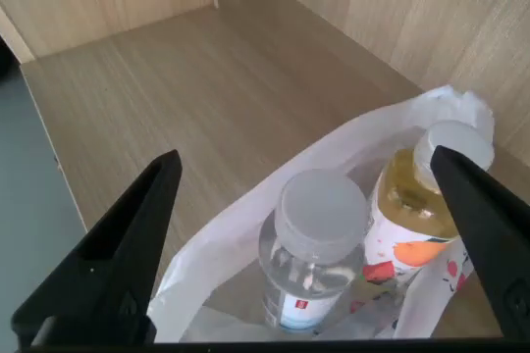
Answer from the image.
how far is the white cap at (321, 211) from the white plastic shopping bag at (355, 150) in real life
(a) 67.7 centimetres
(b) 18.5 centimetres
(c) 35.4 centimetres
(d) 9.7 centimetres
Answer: b
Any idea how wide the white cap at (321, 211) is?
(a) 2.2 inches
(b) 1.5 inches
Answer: b
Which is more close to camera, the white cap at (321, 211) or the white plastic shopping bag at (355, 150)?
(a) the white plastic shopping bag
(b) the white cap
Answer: b
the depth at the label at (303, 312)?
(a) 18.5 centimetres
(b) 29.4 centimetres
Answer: a
